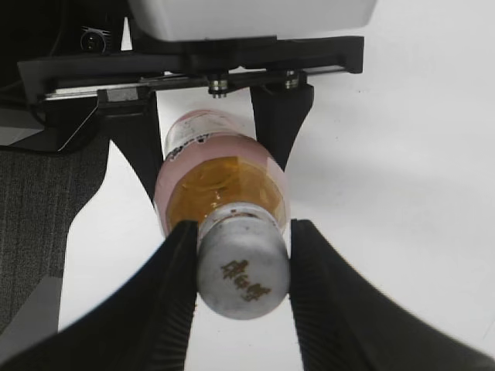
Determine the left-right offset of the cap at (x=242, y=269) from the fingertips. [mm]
1 mm left
